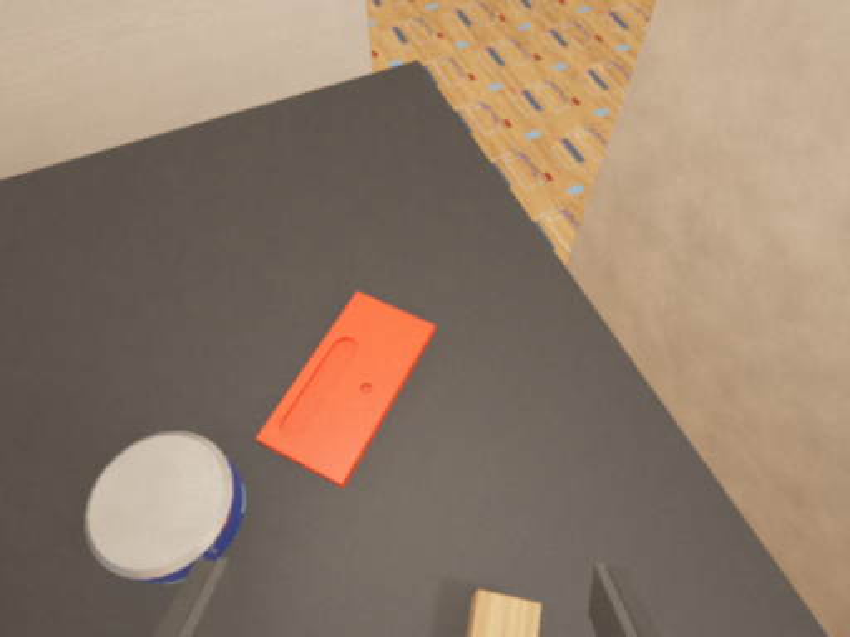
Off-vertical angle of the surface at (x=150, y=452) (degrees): 90
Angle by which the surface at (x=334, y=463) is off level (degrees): 0
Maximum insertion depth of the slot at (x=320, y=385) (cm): 0.5
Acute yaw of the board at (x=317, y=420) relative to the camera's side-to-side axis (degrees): 63
